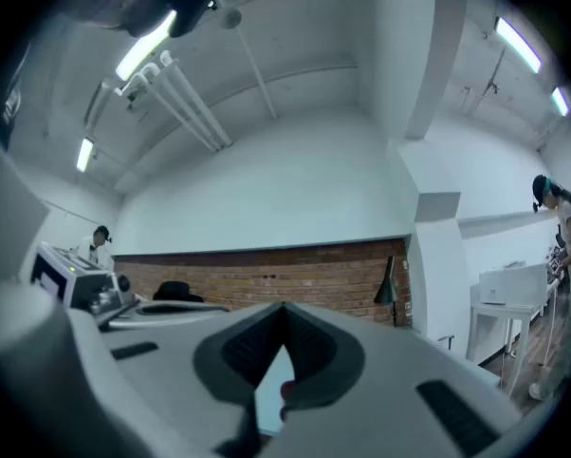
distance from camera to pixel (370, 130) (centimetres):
112.9
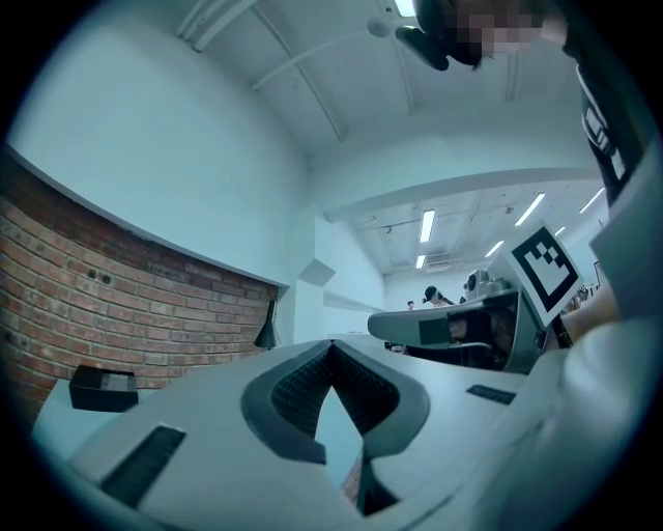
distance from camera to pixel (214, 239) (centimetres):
67.3
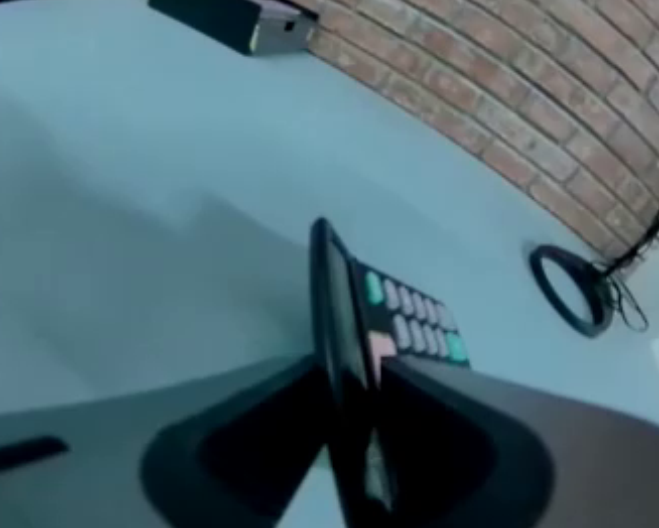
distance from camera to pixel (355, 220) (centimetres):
26.5
